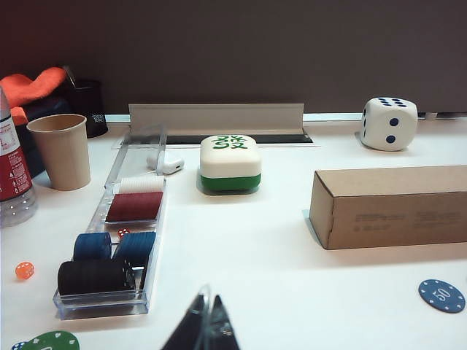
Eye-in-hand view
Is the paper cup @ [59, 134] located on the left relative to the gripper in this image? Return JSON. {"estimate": true}
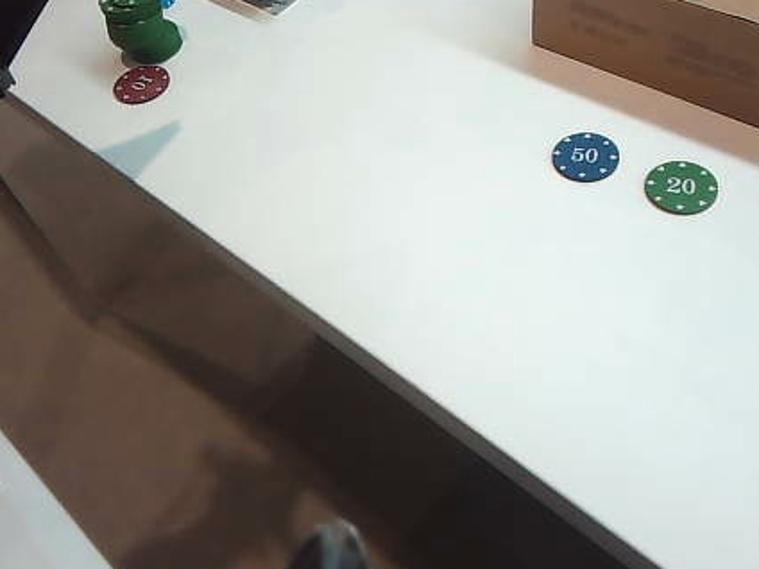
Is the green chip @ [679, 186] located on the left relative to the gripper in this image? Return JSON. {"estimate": false}
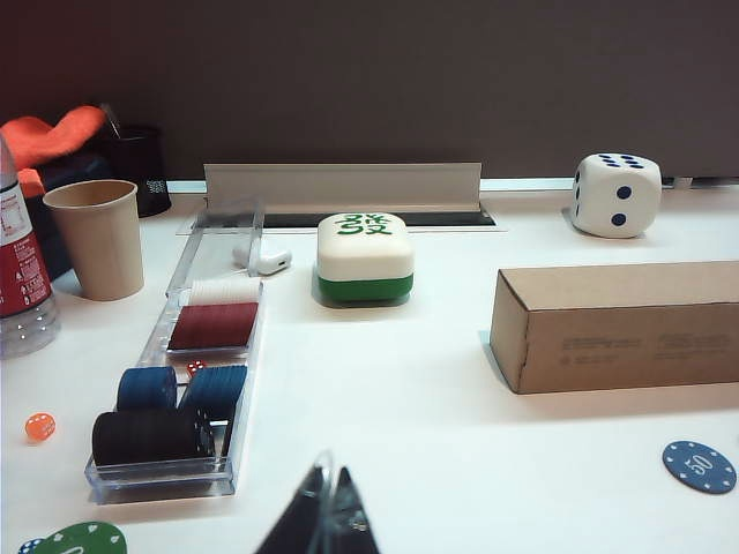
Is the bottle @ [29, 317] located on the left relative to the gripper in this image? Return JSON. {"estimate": true}
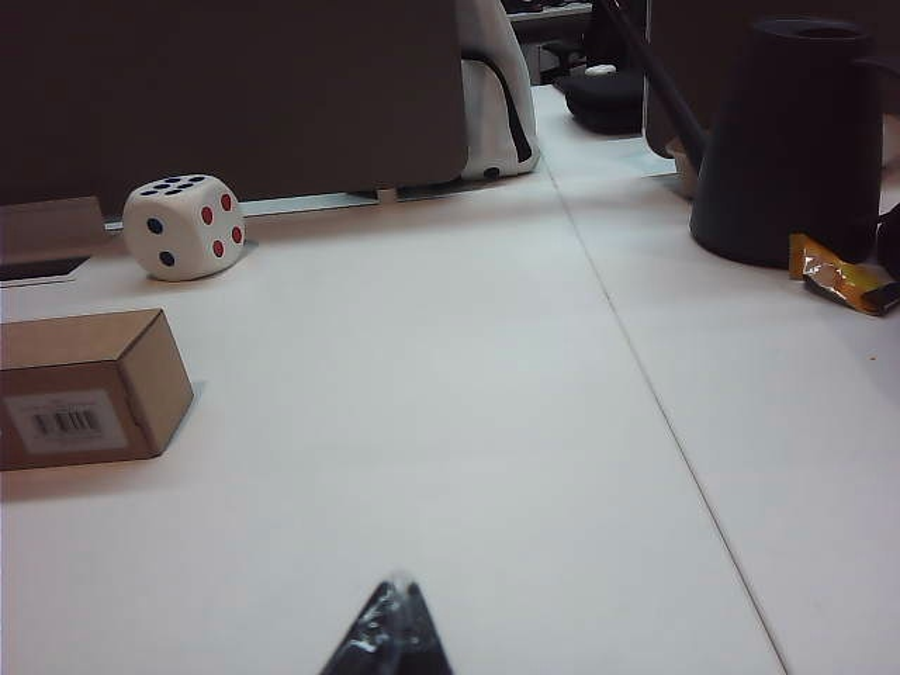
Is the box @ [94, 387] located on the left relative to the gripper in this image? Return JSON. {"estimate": true}
